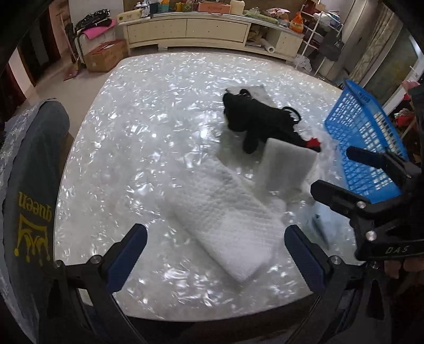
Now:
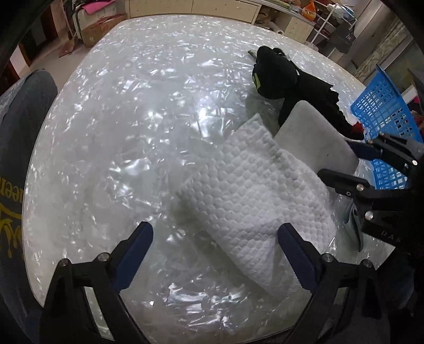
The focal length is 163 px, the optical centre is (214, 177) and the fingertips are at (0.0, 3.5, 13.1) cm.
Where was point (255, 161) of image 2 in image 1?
[213, 183]
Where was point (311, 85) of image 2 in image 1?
[268, 116]
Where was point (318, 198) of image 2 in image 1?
[266, 206]
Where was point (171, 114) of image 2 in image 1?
[165, 152]
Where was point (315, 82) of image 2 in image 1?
[272, 113]
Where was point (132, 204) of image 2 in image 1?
[142, 213]
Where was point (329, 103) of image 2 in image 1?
[283, 129]
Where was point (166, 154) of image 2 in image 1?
[163, 181]
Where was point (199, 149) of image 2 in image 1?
[185, 176]
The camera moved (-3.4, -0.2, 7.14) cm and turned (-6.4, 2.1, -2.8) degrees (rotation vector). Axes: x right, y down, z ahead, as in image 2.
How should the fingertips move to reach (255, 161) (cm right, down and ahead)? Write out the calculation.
In image 1: (213, 183)
Lens distortion: small
Without the rotation = (213, 183) rotated by (6.4, -2.1, 2.8) degrees = (207, 165)
Shift in x = 207 - 255 = -48 px
Pixels from centre = 207 - 214 = -7 px
Depth = (focal length * move right - pixels from centre * move ahead) / shift = (163 * (-3.4) - (-7) * 7.14) / (-48) = (-554.2 - (-49.98)) / (-48) = -504.22 / (-48) = 10.5 cm
Right of the camera = (x - centre x) * depth / focal length = (255 - 214) * 10.5 / 163 = 2.6 cm
Down from the camera = (y - centre y) * depth / focal length = (161 - 177) * 10.5 / 163 = -1.0 cm
Offset = (right, down, depth) - fingertips = (2.6, -1.0, 10.5) - (0.0, 3.5, 13.1) = (2.6, -4.5, -2.6) cm
Between the fingers? no
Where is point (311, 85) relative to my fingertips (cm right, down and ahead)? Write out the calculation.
In image 1: (268, 116)
Lens distortion: too large to triangulate
Depth: about 12.9 cm
Right of the camera: about 10.2 cm
Down from the camera: about -9.7 cm
Offset = (right, down, depth) - fingertips = (10.2, -9.7, 12.9) - (0.0, 3.5, 13.1) = (10.2, -13.2, -0.2) cm
Between the fingers? no
